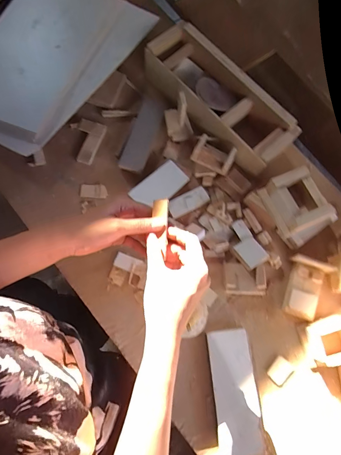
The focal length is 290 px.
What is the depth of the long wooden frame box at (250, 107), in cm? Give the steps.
Opposite edges: (157, 36), (281, 154)
Actual span ≈ 33.7 cm
Span in the image = √((281 - 157)² + (154 - 36)²) = 171 px
Depth = focal length · actual span / span in the image = 290 · 33.7 / 171 = 57.2 cm
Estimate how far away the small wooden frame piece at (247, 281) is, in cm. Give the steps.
Opposite edges: (223, 279), (266, 279)
Actual span ≈ 7.8 cm
Span in the image = 266 - 223 = 43 px
Depth = focal length · actual span / span in the image = 290 · 7.8 / 43 = 52.6 cm
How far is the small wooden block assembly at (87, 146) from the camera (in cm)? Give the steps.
Opposite edges: (88, 120), (88, 165)
Actual span ≈ 9.1 cm
Span in the image = 165 - 120 = 45 px
Depth = focal length · actual span / span in the image = 290 · 9.1 / 45 = 58.6 cm
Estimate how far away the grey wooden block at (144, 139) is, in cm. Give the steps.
Opposite edges: (156, 100), (128, 171)
Actual span ≈ 15.3 cm
Span in the image = √((156 - 128)² + (171 - 100)²) = 76 px
Depth = focal length · actual span / span in the image = 290 · 15.3 / 76 = 58.4 cm
